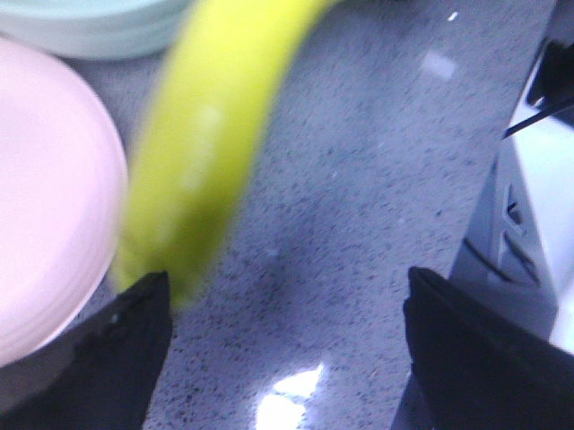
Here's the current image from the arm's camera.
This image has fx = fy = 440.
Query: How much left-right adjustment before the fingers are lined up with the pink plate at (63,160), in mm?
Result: left by 131
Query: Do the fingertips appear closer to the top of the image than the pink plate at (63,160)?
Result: no
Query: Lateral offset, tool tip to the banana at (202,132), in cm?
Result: left by 2.4
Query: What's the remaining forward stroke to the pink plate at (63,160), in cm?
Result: 16.0
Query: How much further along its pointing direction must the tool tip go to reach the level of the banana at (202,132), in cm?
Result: 2.8
